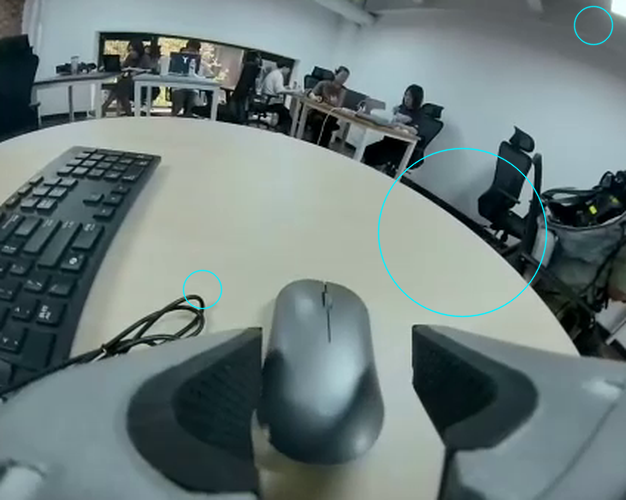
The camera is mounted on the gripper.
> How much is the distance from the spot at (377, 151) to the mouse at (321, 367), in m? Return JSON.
{"answer_m": 2.668}
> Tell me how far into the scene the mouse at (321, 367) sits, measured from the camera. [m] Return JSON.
{"answer_m": 0.098}
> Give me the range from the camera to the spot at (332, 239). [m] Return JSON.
{"answer_m": 0.229}
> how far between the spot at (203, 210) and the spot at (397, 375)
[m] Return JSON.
{"answer_m": 0.220}
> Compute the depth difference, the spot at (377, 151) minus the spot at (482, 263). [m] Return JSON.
{"answer_m": 2.100}
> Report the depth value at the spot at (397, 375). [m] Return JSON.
{"answer_m": 0.130}
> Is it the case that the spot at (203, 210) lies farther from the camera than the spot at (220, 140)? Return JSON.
{"answer": false}
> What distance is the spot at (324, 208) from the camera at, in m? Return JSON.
{"answer_m": 0.275}
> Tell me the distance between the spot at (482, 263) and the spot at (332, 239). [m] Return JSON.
{"answer_m": 0.219}
